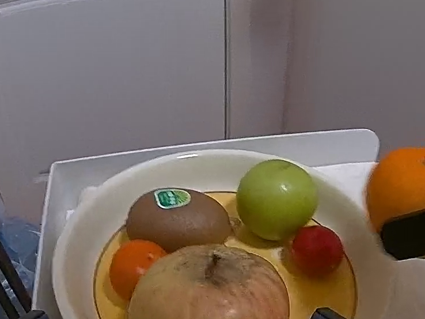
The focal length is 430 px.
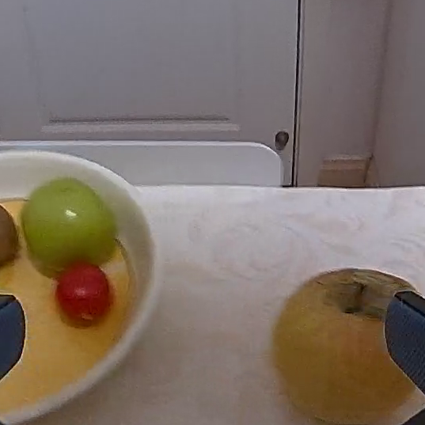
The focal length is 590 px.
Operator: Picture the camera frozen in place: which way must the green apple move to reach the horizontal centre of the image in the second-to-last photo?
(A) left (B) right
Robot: A
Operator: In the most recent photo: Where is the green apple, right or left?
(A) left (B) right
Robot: A
